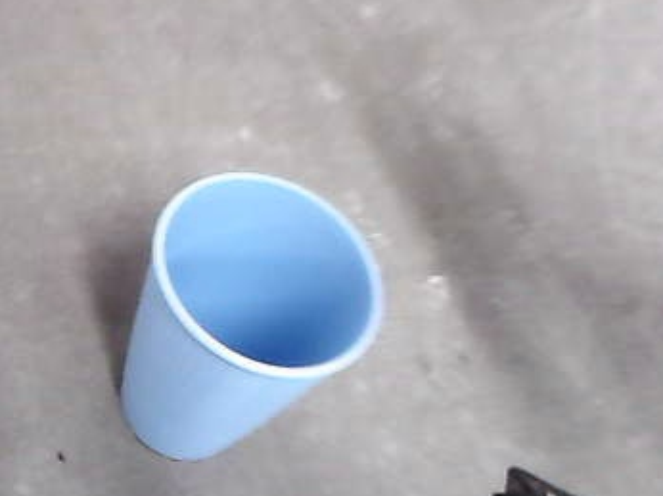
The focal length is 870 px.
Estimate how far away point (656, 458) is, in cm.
45.8
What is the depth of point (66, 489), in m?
0.348
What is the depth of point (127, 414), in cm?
36.7
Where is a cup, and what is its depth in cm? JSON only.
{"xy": [263, 295], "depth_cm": 36.2}
